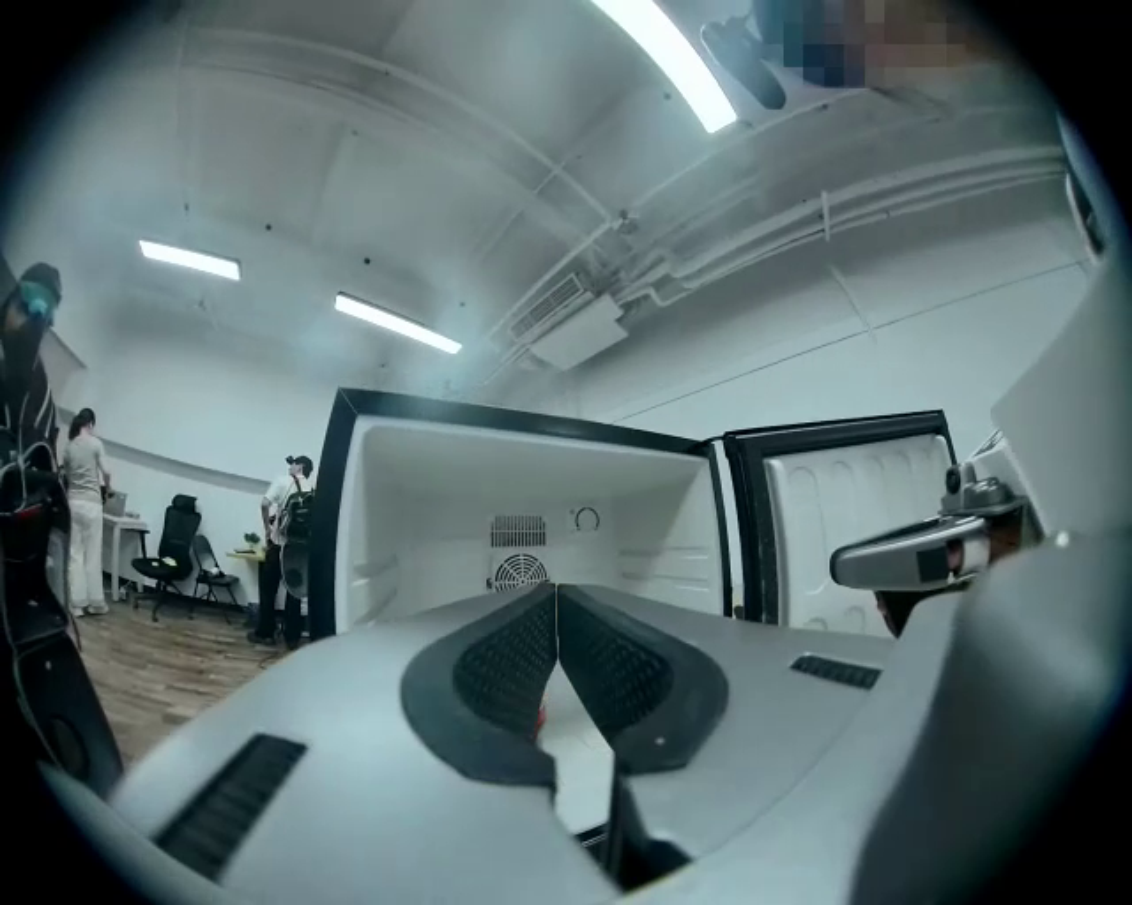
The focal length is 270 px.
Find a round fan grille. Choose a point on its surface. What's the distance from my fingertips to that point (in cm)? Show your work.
Where the fingertips would meet: pixel (583, 574), depth ≈ 11.0 cm
Round fan grille: pixel (519, 571), depth ≈ 37.5 cm
Forward = object depth - fingertip depth = 37.5 - 11.0 = 26.5 cm
Right of the fingertips ≈ -7.7 cm
Down from the fingertips ≈ 12.6 cm
Total distance = √(forward² + right² + down²) = √(26.5² + (-7.7)² + 12.6²) = 30.3 cm
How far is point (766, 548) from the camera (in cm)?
23.7
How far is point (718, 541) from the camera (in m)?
0.286
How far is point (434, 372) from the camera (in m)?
3.548
